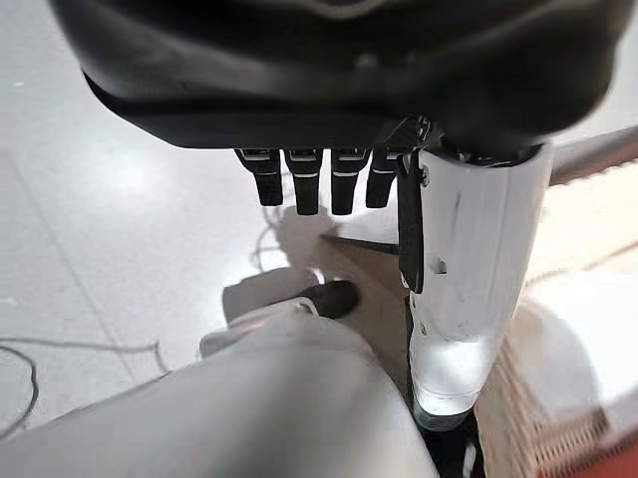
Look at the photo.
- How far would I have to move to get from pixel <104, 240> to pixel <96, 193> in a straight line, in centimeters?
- 8.2 cm
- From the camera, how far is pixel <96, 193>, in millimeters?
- 555 mm
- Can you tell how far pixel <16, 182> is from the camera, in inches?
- 21.3 in
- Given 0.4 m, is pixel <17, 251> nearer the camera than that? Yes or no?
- no
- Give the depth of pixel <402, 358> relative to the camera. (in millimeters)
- 605 mm
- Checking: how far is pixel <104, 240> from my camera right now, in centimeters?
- 55.0 cm
